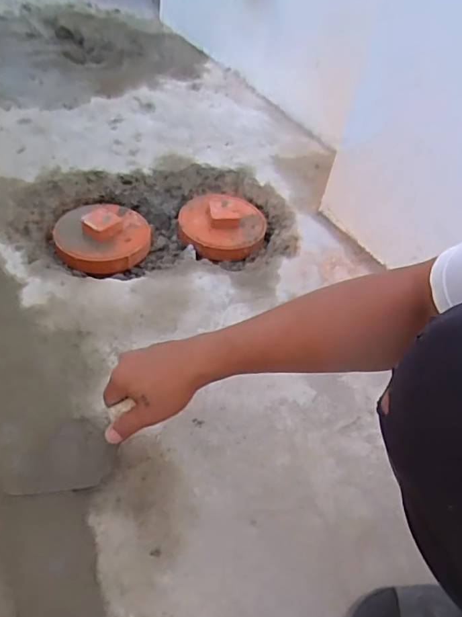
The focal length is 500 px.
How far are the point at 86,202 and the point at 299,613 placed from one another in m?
0.82

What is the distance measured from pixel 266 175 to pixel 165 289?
0.41m

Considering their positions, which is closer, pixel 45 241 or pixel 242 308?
pixel 242 308

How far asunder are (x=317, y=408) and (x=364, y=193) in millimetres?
441

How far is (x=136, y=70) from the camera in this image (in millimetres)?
1354

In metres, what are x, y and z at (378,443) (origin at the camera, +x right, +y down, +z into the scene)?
(0.192, 0.178, 0.645)

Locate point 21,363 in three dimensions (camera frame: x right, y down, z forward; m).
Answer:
(-0.291, 0.077, 0.674)

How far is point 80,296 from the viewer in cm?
77.1

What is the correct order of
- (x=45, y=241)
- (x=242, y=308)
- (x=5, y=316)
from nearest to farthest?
(x=5, y=316) → (x=242, y=308) → (x=45, y=241)

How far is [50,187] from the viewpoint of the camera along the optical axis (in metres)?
0.97

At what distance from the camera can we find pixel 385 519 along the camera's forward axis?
0.57 meters

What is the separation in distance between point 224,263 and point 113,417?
1.599 ft

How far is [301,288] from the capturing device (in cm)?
85.0

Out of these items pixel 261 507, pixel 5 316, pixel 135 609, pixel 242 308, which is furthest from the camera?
pixel 242 308

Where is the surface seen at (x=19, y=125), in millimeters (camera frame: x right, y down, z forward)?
(-471, -404, 1115)

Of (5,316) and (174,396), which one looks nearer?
(174,396)

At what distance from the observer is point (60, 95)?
4.003 feet

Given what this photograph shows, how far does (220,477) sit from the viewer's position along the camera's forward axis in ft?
1.91

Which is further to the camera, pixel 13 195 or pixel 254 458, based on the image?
pixel 13 195

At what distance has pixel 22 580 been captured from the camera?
1.585ft

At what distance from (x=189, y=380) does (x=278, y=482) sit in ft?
0.65

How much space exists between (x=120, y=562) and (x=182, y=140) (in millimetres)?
897

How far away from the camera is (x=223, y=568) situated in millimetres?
520
